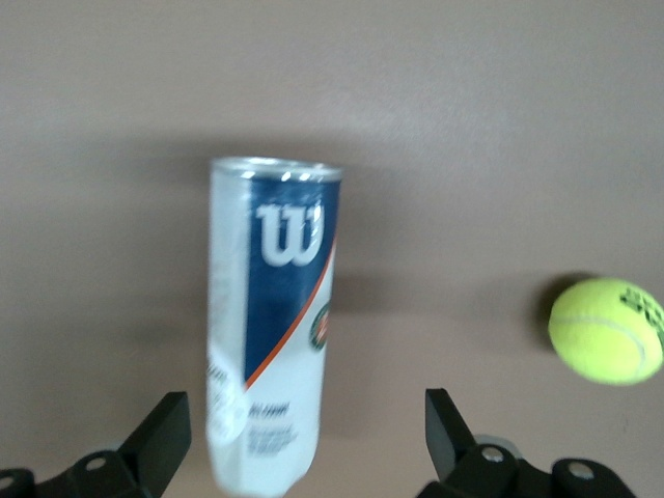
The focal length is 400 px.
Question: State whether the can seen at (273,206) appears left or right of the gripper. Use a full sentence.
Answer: Compared with the jaws, the can is off to the left.

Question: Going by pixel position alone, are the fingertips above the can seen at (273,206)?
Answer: No.

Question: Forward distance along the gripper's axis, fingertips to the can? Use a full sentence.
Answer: Looking down the gripper's axis, the fingertips are behind the can by 0.047 meters.

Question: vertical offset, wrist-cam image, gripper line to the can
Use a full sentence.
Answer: The TCP, moving up or down in the tool frame to center on the can, needs to go 0.077 meters up.

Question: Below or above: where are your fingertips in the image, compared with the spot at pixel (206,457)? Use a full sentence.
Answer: In the image, the fingertips are above the spot at pixel (206,457).

